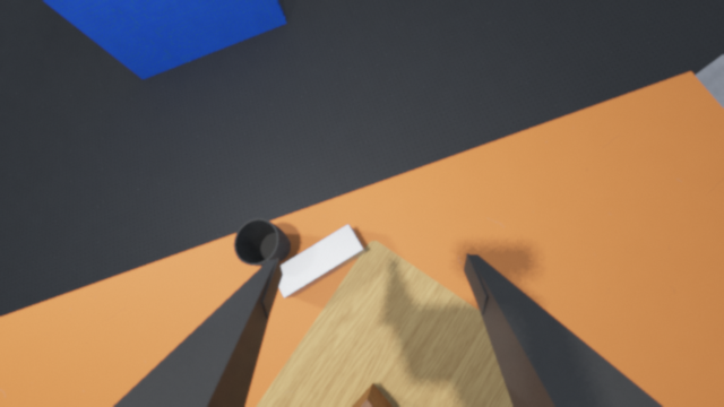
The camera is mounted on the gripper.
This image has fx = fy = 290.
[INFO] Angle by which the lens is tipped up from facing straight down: 18 deg
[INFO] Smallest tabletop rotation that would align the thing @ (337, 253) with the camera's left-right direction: 30 deg
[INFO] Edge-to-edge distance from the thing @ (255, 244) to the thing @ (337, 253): 0.6 centimeters
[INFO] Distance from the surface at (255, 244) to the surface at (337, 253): 10.7 centimeters
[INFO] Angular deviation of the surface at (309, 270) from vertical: 90 deg
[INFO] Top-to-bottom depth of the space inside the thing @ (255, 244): 4.6 centimeters
